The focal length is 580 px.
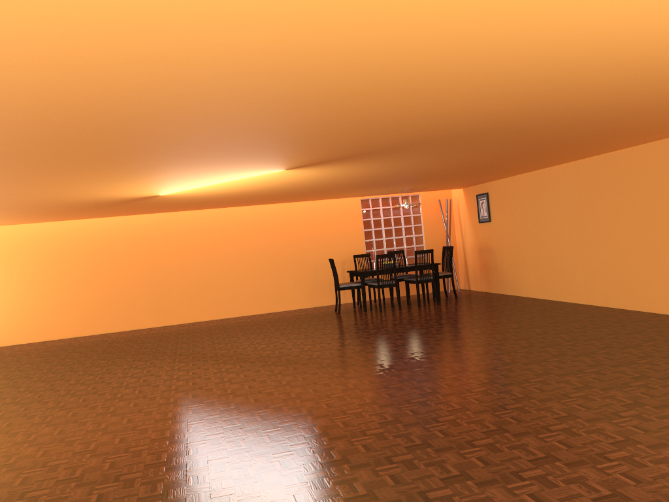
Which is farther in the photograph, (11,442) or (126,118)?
(11,442)

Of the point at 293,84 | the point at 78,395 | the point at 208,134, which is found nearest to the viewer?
the point at 293,84

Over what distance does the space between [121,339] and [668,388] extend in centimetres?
665

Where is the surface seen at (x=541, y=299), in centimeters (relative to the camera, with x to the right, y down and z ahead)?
(276, 65, 775)

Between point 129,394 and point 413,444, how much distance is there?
2.64 metres

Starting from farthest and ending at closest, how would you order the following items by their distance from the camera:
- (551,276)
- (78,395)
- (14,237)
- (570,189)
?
(14,237) → (551,276) → (570,189) → (78,395)

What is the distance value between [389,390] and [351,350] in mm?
1597

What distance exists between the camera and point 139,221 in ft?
29.1

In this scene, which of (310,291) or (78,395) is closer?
(78,395)

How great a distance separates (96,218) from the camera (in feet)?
28.6

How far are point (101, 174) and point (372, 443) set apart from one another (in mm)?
2838

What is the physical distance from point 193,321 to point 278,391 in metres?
5.18

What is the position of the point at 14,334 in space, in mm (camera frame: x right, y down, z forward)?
(-4678, 1225, 8457)

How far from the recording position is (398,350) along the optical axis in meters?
5.30

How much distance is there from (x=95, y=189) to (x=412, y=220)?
5.94 meters

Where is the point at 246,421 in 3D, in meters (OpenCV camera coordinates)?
(-0.54, 1.05, 3.55)

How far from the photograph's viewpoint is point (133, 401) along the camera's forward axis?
434 centimetres

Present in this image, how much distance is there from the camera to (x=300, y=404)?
3.83m

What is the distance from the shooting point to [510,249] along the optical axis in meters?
8.45

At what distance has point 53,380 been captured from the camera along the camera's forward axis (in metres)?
5.50

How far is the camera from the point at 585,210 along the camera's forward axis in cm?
677

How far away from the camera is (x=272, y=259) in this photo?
9368 millimetres

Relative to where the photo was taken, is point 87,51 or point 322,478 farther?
point 322,478
